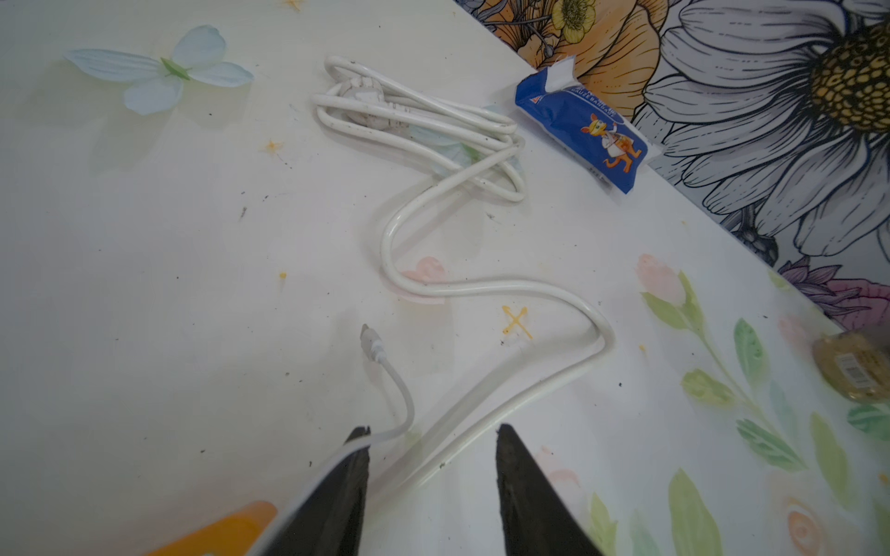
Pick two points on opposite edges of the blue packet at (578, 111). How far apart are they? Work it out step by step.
True size ≈ 13.2 cm
Opposite edges: (536, 73), (639, 167)
Size in the image = √((639 - 536)² + (167 - 73)²) = 139 px
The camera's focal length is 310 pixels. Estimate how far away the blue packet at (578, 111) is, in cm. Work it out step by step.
Distance from the camera = focal length × true size / size in the image = 310 × 13.2 / 139 = 29.4 cm
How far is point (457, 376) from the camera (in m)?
0.186
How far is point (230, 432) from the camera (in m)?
0.149
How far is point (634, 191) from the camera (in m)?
0.313
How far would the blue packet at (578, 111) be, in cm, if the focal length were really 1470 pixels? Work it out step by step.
Distance from the camera = focal length × true size / size in the image = 1470 × 13.2 / 139 = 139.6 cm
